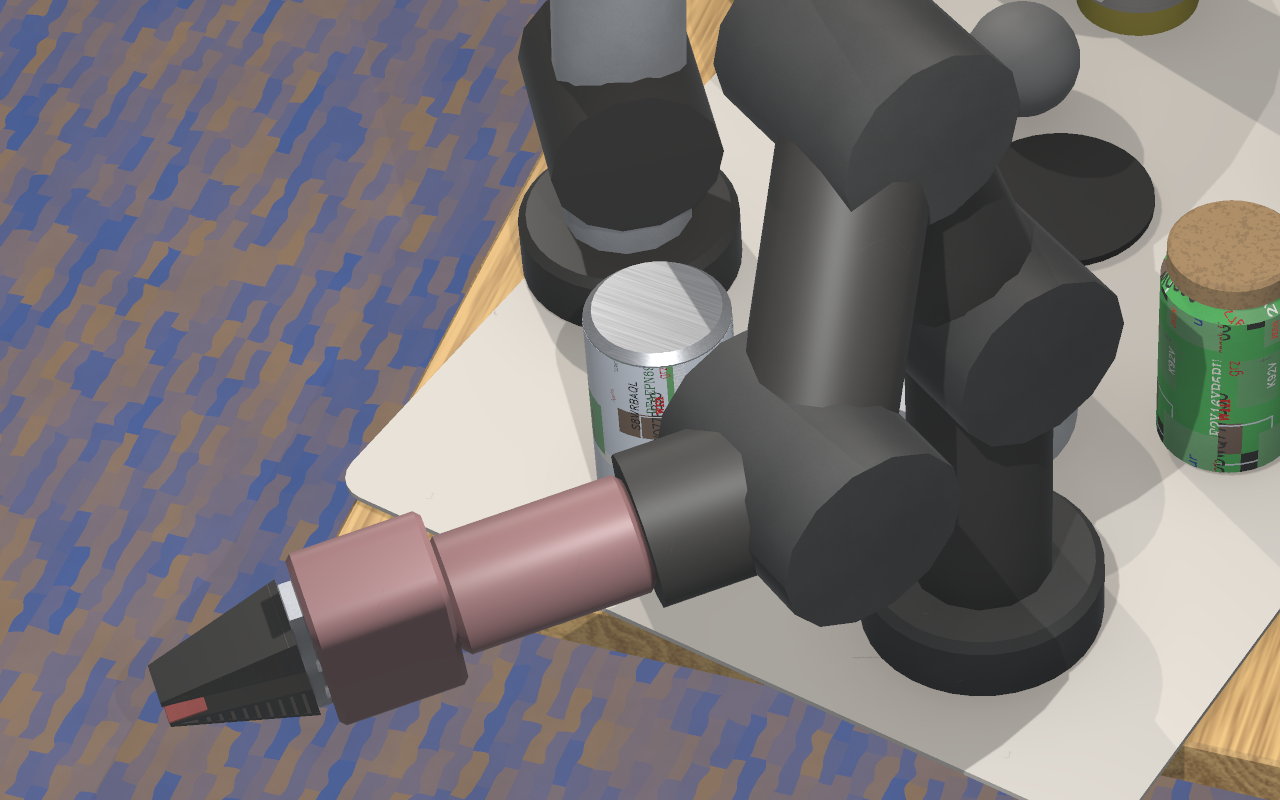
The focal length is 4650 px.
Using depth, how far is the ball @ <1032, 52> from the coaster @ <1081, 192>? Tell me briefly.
Best guess: 7 cm.
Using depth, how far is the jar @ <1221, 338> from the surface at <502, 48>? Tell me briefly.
Best guess: 143 cm.
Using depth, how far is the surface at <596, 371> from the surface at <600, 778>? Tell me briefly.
Best guess: 91 cm.
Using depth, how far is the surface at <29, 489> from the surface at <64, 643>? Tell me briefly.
Best guess: 14 cm.
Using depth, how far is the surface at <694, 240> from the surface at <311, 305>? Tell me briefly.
Best guess: 107 cm.
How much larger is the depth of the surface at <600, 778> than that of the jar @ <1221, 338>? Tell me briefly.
Something like 87 cm.
